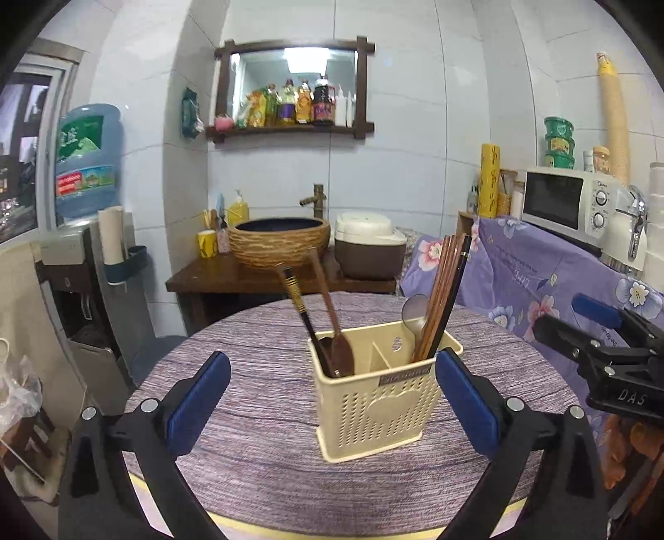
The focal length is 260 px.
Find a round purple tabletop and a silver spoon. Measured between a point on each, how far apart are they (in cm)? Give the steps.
Round purple tabletop: pixel (257, 457), depth ≈ 24.5 cm
Silver spoon: pixel (413, 312), depth ≈ 26.2 cm
Difference in the image plane ≈ 25.4 cm
Depth difference = 26.2 - 24.5 = 1.7 cm
Total distance = sqrt(difference in the image plane^2 + depth difference^2) = sqrt(25.4^2 + 1.7^2) = 25.5 cm
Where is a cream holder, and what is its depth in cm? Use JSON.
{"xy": [376, 395], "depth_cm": 20.8}
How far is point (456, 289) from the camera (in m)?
0.251
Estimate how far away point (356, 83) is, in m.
0.925
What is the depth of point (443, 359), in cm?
10.0
